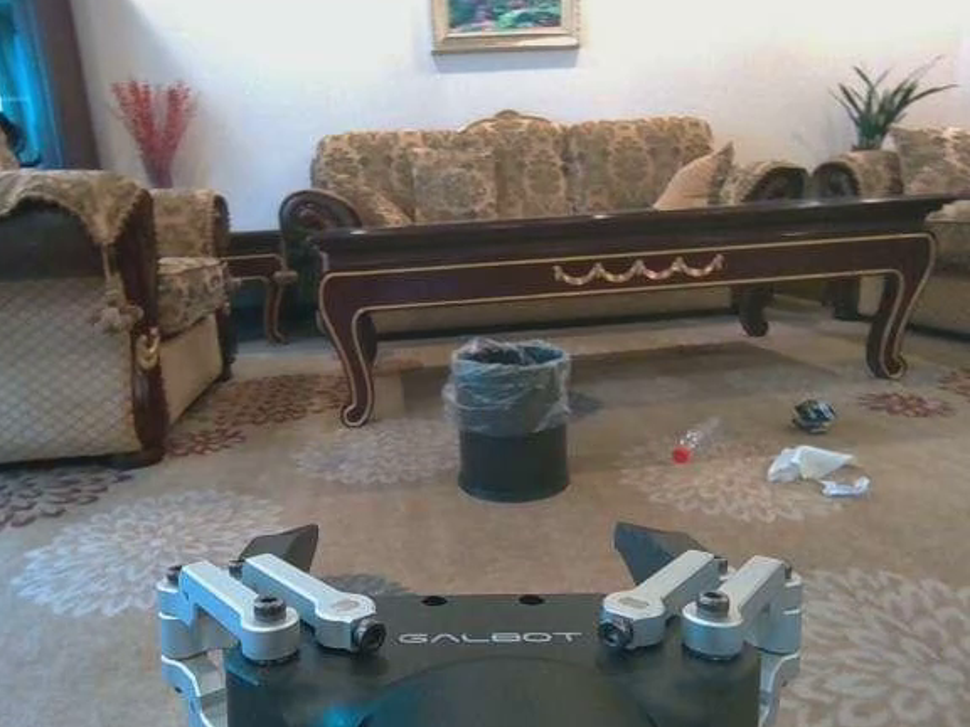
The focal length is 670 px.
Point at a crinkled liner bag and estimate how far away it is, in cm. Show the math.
Pixel: (507, 389)
Edges: (445, 386), (566, 390)
Apparent size = √((566 − 445)² + (390 − 386)²) = 121 px
Actual size ≈ 23.1 cm
Depth = focal length × actual size / apparent size = 670 × 23.1 / 121 = 127.9 cm
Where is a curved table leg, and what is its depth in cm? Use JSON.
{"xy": [755, 300], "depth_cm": 255.2}
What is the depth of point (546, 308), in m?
2.819
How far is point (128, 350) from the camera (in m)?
1.512
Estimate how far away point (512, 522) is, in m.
1.196
